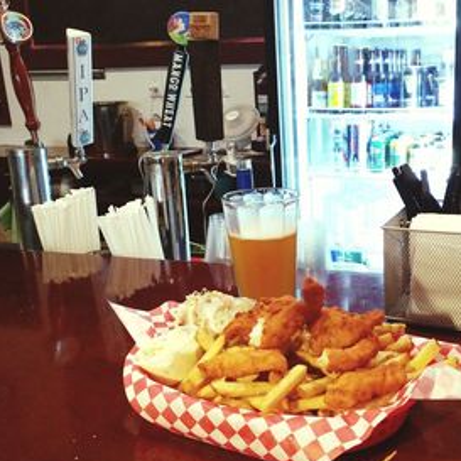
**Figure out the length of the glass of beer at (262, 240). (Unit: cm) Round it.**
Roughly 12 cm at its longest.

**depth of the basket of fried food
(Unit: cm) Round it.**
60 cm.

